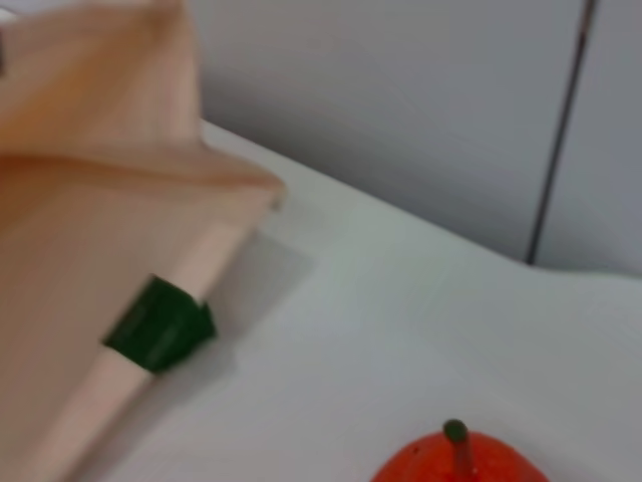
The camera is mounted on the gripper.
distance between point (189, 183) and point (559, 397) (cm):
21.9
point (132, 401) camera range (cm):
27.7
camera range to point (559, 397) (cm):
27.0
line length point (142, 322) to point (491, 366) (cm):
16.2
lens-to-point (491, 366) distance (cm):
28.3
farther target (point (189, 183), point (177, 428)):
point (189, 183)
